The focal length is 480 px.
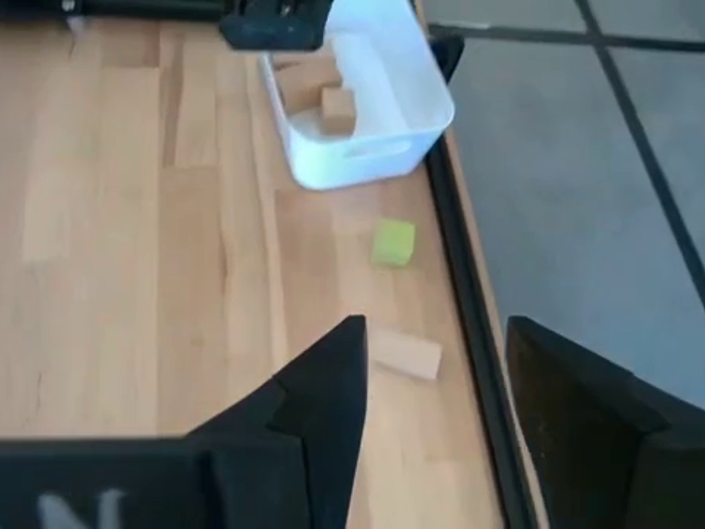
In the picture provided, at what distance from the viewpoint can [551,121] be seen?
5.112 ft

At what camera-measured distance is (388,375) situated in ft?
1.264

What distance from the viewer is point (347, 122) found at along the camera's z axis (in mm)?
441

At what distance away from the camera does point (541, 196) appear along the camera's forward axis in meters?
1.438

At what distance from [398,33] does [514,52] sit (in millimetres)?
1434

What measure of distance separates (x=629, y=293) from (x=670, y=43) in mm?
1226

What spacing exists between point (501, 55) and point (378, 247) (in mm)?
1530

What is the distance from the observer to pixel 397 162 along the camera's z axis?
16.69 inches

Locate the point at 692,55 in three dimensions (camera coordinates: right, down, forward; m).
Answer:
(1.416, -0.874, 1.829)

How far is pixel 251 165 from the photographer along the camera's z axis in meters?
0.436

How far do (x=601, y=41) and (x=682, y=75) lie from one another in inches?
14.24

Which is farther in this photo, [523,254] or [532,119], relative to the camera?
[532,119]

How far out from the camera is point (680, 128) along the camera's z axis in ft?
5.403

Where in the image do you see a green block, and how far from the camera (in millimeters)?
(394, 241), 400 millimeters

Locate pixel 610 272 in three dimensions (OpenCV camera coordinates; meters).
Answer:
(0.784, 0.025, 1.370)

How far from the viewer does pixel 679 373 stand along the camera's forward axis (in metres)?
1.280

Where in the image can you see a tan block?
(406,353)

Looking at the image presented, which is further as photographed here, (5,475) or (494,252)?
(494,252)

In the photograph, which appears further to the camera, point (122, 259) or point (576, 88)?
point (576, 88)
